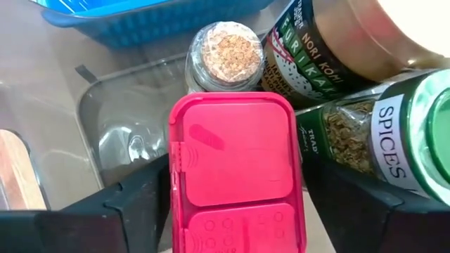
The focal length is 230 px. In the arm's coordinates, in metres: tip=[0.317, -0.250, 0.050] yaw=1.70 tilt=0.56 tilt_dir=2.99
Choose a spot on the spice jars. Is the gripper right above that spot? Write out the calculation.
Spice jars: pixel (372, 133)
Where the gripper would land: (245, 164)
Error right in the image ≈ 0.034 m
Error up in the image ≈ 0.010 m
Image right, in the arm's axes = (cos(yaw), sin(yaw)) = (cos(1.70), sin(1.70)) = (-0.129, 0.992)
Image up, in the arm's axes = (-sin(yaw), cos(yaw)) = (-0.992, -0.129)
Move = error right * image right + error up * image up = 0.034 * (-0.129, 0.992) + 0.010 * (-0.992, -0.129) = (-0.014, 0.032) m
Target = tip + move = (0.317, -0.250) + (-0.014, 0.032) = (0.303, -0.218) m
Length of the move = sqrt((-0.014)^2 + 0.032^2) = 0.035 m
Lined up (within 0.02 m)? 0.035 >= 0.02, so no
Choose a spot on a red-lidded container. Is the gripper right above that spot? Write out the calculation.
Red-lidded container: pixel (236, 169)
Where the gripper would land: (245, 164)
Error right in the image ≈ -0.011 m
Error up in the image ≈ -0.002 m
Image right, in the arm's axes = (cos(yaw), sin(yaw)) = (cos(1.70), sin(1.70)) = (-0.129, 0.992)
Image up, in the arm's axes = (-sin(yaw), cos(yaw)) = (-0.992, -0.129)
Move = error right * image right + error up * image up = -0.011 * (-0.129, 0.992) + (-0.002) * (-0.992, -0.129) = (0.003, -0.011) m
Target = tip + move = (0.317, -0.250) + (0.003, -0.011) = (0.320, -0.261) m
Length of the move = sqrt(0.003^2 + (-0.011)^2) = 0.011 m
Lined up (within 0.02 m)? 0.011 < 0.02, so yes
